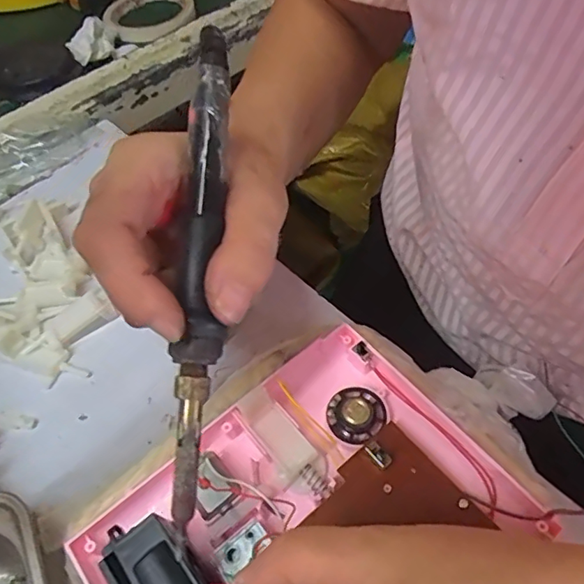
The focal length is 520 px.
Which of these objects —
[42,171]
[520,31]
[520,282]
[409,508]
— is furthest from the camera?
[42,171]

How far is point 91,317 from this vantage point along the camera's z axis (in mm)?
323

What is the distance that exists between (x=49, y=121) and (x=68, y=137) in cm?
2.3

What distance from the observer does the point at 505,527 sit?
221mm

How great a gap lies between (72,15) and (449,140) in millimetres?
478

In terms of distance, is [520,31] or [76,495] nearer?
[520,31]

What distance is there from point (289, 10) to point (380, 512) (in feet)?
1.033

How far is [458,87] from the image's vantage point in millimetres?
235

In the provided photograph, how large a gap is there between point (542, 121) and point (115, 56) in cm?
42.5

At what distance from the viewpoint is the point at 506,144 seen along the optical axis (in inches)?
9.05

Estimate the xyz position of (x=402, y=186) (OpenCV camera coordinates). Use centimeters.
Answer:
(7.6, -7.3, 36.1)

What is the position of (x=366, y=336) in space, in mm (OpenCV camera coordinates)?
(39, 24, 276)

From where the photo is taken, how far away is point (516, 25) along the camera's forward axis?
0.658 feet

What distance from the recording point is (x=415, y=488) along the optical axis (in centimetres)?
22.8

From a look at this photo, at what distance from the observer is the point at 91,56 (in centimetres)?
48.7

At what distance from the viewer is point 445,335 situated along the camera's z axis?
375 millimetres

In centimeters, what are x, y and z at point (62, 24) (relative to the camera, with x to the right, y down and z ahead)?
(-24.1, -28.1, 54.8)

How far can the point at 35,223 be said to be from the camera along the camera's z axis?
1.238ft

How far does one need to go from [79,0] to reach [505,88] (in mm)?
508

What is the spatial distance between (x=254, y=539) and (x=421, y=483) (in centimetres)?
7.5

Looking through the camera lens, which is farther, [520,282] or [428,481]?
[520,282]

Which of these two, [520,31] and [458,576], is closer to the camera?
[458,576]

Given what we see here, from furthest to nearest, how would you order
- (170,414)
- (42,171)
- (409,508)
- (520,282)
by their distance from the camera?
(42,171) → (170,414) → (520,282) → (409,508)
